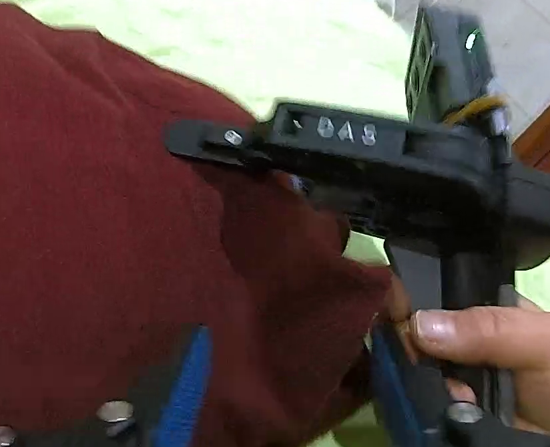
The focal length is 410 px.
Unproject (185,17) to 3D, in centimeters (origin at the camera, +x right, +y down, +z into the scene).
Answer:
(-8.4, -18.9, 34.1)

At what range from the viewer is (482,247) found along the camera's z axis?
5.62 inches

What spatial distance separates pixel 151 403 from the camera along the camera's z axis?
0.270 feet

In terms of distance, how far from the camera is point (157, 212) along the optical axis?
0.544 feet

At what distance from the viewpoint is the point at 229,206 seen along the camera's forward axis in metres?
0.18

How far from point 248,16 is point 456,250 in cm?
35.8

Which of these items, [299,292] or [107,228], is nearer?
[107,228]

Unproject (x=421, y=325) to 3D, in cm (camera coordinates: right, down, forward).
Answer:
(4.8, 3.3, 12.6)

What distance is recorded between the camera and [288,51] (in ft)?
1.33

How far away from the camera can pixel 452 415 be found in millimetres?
73

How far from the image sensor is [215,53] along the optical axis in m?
0.34

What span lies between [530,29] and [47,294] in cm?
177.3

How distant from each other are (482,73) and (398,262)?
92 mm

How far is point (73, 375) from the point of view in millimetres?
130

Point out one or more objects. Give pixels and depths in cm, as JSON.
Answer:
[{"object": "dark red ribbed knit sweater", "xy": [45, 259], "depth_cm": 13.7}]

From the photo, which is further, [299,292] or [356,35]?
[356,35]

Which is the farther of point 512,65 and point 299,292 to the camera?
point 512,65

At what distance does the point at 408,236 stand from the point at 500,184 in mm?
43
